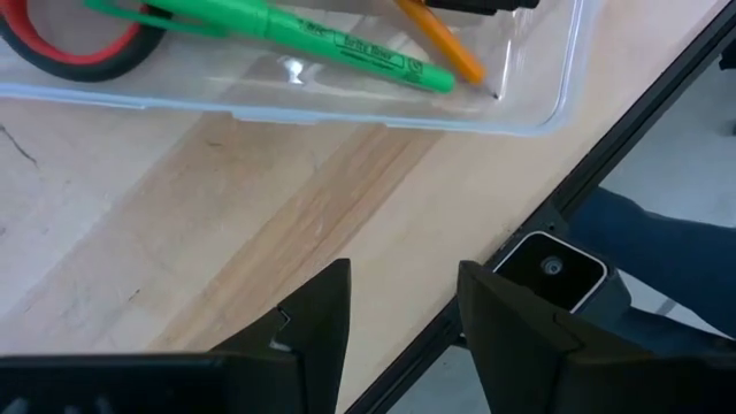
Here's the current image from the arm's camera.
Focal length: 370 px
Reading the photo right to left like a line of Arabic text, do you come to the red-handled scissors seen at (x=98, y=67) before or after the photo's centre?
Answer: After
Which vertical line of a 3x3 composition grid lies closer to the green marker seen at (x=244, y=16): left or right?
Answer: Left
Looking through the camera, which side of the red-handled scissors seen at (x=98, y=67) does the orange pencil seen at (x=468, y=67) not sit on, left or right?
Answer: Left
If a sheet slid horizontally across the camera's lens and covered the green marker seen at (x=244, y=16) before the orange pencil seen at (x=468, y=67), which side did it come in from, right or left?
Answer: Left
